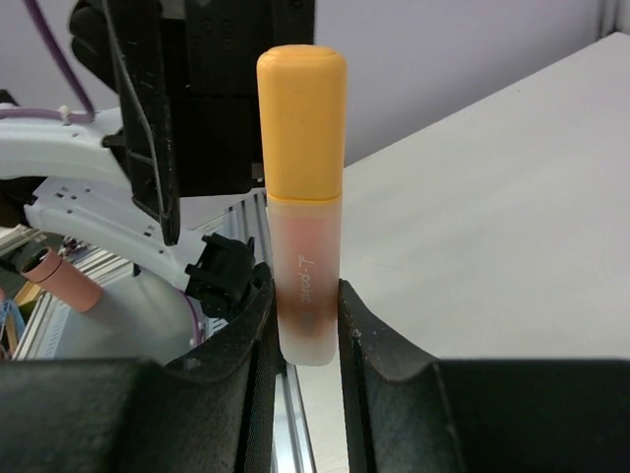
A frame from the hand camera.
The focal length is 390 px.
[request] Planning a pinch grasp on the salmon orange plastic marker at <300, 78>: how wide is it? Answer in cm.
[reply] 2.3 centimeters.
